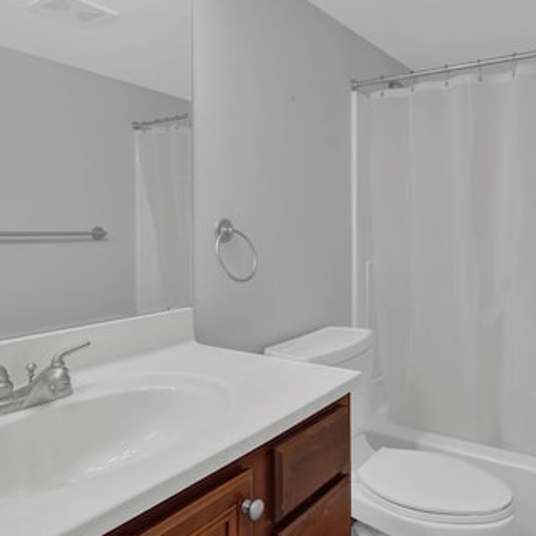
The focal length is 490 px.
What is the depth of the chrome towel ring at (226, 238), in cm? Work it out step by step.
Edge pixels: (221, 218), (248, 282)
True size ≈ 22.5 cm
Size in pixels = √((248 − 221)² + (282 − 218)²) = 69 px
Depth = focal length × true size ÷ size in pixels = 490 × 22.5 ÷ 69 = 159.8 cm
